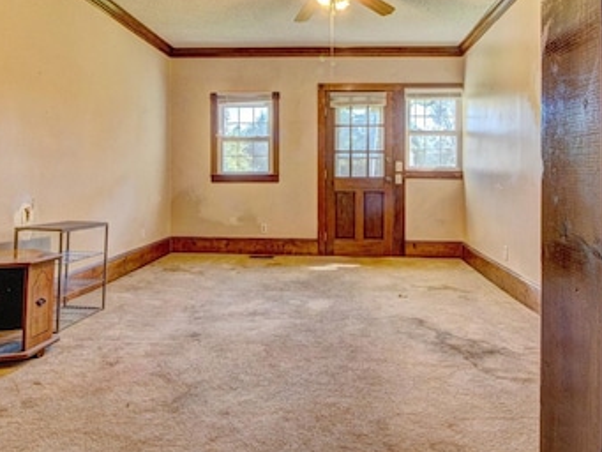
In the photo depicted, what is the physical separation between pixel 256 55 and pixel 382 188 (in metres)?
2.34

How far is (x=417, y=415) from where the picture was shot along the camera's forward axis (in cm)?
216

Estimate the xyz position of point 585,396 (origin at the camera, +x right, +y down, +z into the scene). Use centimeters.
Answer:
(32, 19, 56)

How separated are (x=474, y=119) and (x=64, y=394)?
4726mm

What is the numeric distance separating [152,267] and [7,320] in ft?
8.10

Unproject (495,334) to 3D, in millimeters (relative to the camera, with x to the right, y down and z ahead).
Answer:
(1284, 694, 3289)

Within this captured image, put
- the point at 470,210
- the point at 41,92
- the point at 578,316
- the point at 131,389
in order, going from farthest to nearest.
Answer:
1. the point at 470,210
2. the point at 41,92
3. the point at 131,389
4. the point at 578,316

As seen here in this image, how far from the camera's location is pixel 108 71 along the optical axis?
4.60 meters

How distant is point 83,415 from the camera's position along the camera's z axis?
85.9 inches

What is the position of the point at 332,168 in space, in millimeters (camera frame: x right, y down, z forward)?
(415, -766, 6217)

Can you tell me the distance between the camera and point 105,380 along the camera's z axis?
254cm

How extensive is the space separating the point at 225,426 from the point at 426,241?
4.50 metres

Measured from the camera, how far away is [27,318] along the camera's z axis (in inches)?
110

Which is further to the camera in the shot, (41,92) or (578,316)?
(41,92)

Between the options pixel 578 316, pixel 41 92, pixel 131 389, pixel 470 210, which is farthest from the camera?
pixel 470 210

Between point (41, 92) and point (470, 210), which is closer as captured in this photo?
point (41, 92)

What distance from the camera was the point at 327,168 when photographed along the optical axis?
621 centimetres

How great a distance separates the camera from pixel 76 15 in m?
3.98

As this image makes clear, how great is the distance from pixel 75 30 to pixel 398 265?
13.2 ft

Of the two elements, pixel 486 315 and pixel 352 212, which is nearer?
pixel 486 315

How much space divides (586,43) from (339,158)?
18.8 ft

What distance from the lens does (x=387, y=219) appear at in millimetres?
6158

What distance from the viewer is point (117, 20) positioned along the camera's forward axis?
4.67 metres
